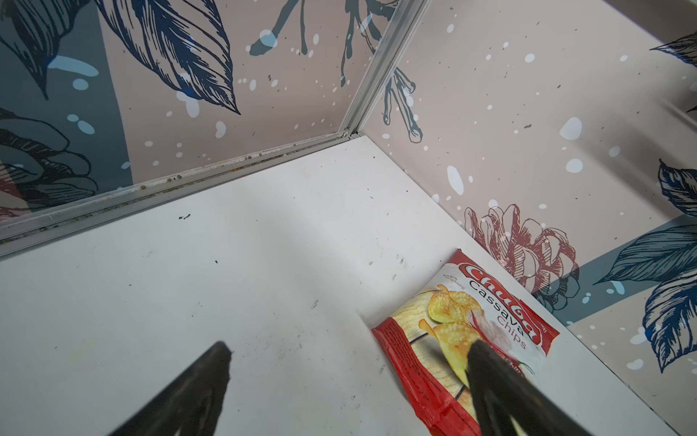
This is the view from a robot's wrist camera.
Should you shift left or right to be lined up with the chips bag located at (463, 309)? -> right
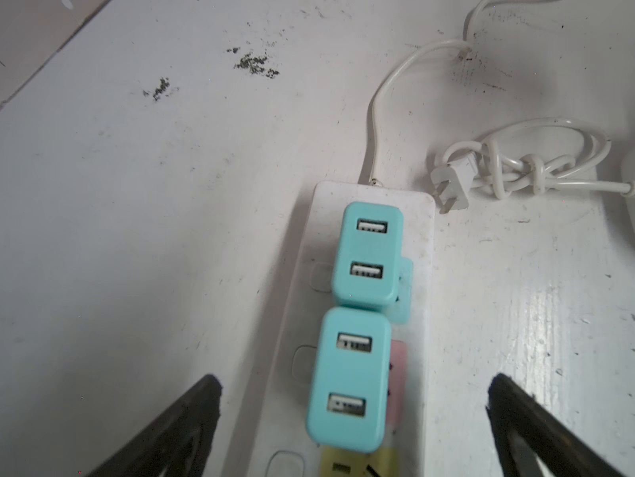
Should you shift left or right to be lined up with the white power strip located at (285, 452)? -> left
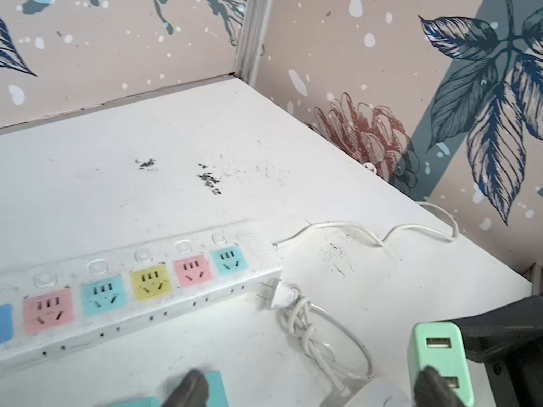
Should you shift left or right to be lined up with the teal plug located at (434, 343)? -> right
